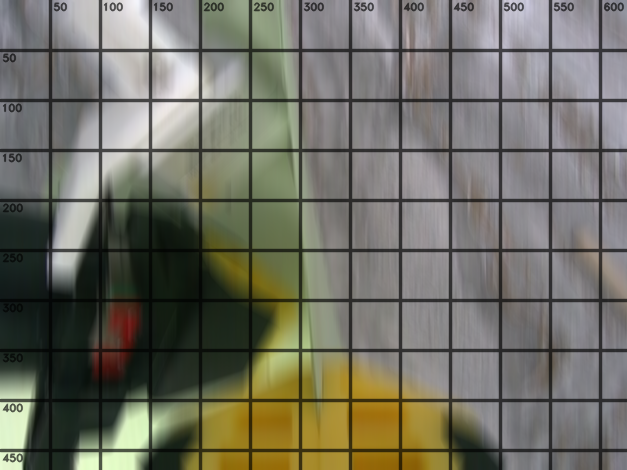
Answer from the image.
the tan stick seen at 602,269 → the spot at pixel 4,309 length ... 282 mm
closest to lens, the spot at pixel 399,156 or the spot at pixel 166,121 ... The spot at pixel 166,121
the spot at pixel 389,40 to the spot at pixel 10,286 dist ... 238 mm
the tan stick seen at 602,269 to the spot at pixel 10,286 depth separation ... 127 mm
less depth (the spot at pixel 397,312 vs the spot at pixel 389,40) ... The spot at pixel 397,312
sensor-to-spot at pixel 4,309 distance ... 98 mm
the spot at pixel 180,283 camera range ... 123 mm
